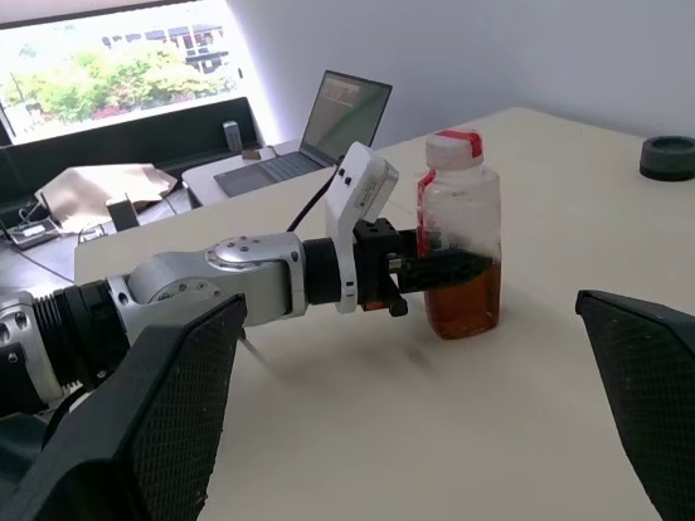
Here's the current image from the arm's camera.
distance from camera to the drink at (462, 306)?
About 372 mm

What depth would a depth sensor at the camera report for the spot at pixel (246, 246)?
About 332 mm

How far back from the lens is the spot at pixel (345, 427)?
About 336 mm

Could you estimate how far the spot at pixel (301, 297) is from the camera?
About 342 mm

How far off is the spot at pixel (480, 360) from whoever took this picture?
About 366 mm

